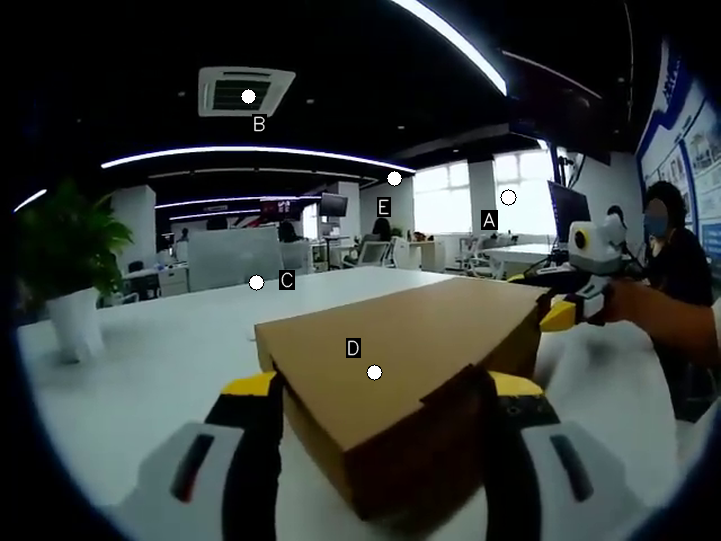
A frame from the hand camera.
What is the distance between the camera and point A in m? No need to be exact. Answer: Roughly 4.2 m
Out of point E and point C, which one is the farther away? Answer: Point E
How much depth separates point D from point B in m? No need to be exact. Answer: Roughly 1.5 m
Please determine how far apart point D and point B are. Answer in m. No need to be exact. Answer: Roughly 2.7 m
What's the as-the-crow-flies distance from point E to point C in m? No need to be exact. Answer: Roughly 5.7 m
